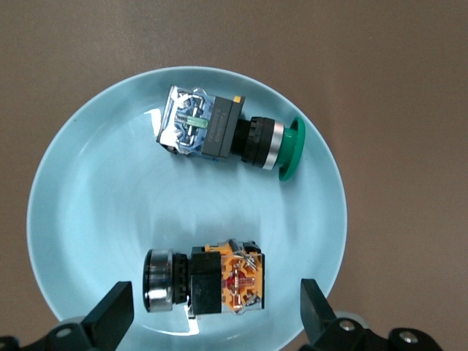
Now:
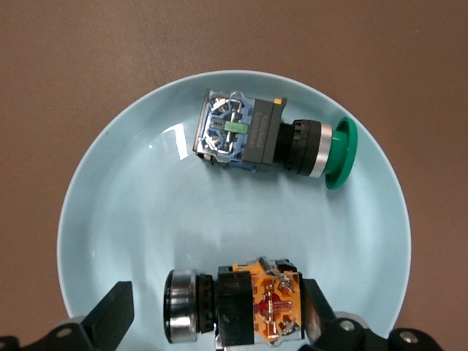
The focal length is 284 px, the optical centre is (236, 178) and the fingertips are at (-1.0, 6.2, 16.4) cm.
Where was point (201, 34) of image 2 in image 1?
[170, 25]
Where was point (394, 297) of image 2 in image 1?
[330, 273]
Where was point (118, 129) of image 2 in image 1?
[85, 116]
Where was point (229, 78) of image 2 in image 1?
[194, 73]
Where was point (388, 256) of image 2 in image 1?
[328, 239]
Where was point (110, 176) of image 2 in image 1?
[79, 160]
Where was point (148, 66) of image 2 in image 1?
[116, 53]
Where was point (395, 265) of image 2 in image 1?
[333, 247]
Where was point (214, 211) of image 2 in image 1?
[178, 195]
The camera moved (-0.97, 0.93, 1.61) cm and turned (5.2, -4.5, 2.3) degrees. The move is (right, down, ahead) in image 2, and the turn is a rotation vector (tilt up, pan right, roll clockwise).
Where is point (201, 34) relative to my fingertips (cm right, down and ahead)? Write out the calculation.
Match in image 1: (170, 25)
Lens distortion: small
With the camera's turn undone = (170, 25) rotated by (-5.2, 4.5, -2.3) degrees = (190, 61)
Disparity in y = 61 - 34 = 27 px
Pixels from centre = 61 - 178 = -117 px
Depth = (focal length · move down - pixels from centre · move ahead) / disparity = (284 · 0.93 - (-117) · 1.61) / 27 = (264.12 - (-188.37)) / 27 = 452.49 / 27 = 16.8 cm
Right of the camera = (x - centre x) · depth / focal length = (201 - 236) · 16.8 / 284 = -2.1 cm
Down from the camera = (y - centre y) · depth / focal length = (34 - 178) · 16.8 / 284 = -8.5 cm
Offset = (right, down, depth) - fingertips = (-2.1, -8.5, 16.8) - (-1.0, 6.2, 16.4) = (-1.1, -14.7, 0.4) cm
Between the fingers? no
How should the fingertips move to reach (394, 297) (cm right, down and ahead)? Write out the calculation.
Match in image 1: (330, 273)
Lens distortion: small
With the camera's turn undone = (330, 273) rotated by (-5.2, 4.5, -2.3) degrees = (364, 302)
Disparity in x = 364 - 394 = -30 px
Pixels from centre = 364 - 236 = 128 px
Depth = (focal length · move right - pixels from centre · move ahead) / disparity = (284 · (-0.97) - 128 · 1.61) / (-30) = (-275.48 - 206.08) / (-30) = -481.56 / (-30) = 16.1 cm
Right of the camera = (x - centre x) · depth / focal length = (394 - 236) · 16.1 / 284 = 9.0 cm
Down from the camera = (y - centre y) · depth / focal length = (297 - 178) · 16.1 / 284 = 6.7 cm
Offset = (right, down, depth) - fingertips = (9.0, 6.7, 16.1) - (-1.0, 6.2, 16.4) = (10.0, 0.5, -0.3) cm
Between the fingers? no
